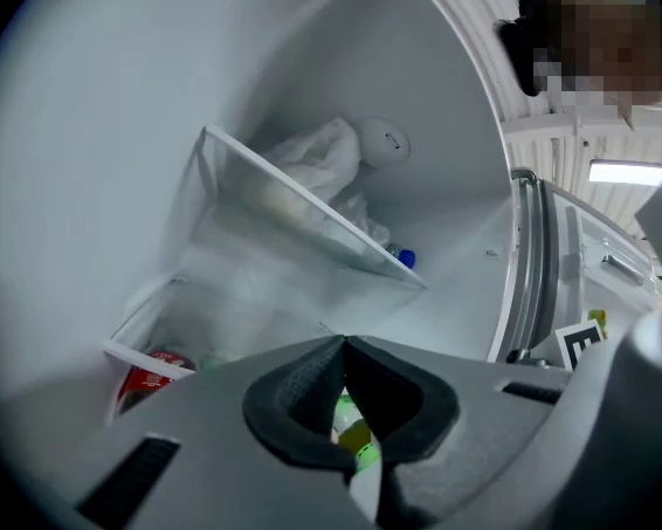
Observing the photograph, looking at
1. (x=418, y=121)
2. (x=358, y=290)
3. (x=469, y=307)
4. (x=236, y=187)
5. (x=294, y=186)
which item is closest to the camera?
(x=294, y=186)

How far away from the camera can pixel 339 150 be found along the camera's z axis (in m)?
0.254

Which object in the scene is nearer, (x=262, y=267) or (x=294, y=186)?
(x=294, y=186)

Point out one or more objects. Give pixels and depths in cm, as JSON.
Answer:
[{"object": "white bag", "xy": [316, 156], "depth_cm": 25.9}]

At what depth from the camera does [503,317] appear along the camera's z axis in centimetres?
20.5

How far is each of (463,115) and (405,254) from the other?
0.263m

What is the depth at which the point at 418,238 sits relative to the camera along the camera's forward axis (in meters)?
0.374

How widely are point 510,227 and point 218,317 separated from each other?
63.3cm

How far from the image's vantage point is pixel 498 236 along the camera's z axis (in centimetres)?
24.1

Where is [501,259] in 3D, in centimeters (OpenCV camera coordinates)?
(29.5, -0.6, 23.0)

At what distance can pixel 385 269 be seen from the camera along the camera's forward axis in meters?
0.383

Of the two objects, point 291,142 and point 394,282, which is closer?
point 291,142

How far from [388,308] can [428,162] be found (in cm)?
31.0

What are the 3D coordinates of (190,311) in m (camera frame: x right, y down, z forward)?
(-0.309, 0.105, 0.333)

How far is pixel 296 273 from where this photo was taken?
46.3 cm

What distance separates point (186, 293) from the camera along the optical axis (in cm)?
32.7

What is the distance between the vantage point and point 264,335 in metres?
0.435

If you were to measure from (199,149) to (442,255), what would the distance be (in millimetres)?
408
